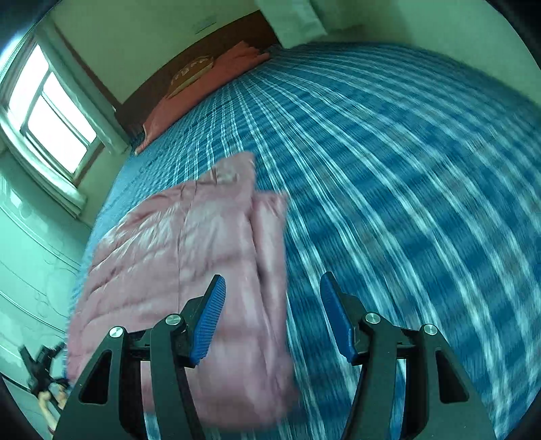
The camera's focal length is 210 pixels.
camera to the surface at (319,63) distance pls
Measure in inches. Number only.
18.7
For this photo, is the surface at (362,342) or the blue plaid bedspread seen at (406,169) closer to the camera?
surface at (362,342)
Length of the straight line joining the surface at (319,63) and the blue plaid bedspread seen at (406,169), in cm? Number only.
53.3
